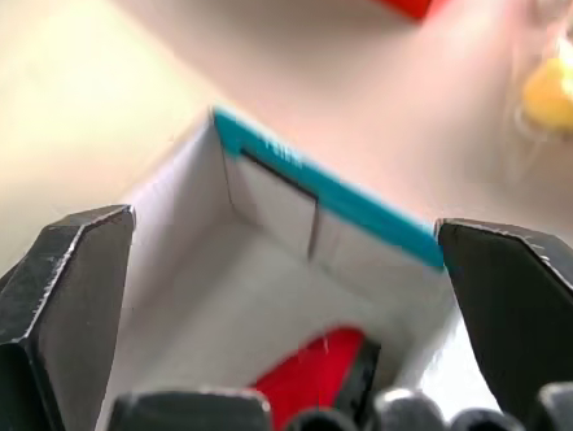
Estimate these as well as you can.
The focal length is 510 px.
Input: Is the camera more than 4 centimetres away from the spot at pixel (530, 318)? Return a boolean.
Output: True
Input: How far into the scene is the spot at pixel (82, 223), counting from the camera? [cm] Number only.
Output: 7.7
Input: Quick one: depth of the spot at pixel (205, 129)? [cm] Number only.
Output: 19.2
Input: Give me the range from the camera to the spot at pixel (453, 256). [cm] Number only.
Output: 10.0
